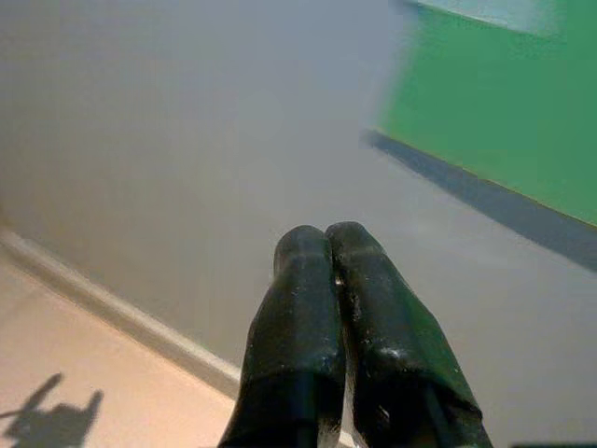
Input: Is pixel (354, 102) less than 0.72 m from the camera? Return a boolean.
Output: True
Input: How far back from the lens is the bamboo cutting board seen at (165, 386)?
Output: I can't find the bamboo cutting board in this picture.
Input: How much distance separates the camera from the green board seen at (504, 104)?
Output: That's 0.240 m.
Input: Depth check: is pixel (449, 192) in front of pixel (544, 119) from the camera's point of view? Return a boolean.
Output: False
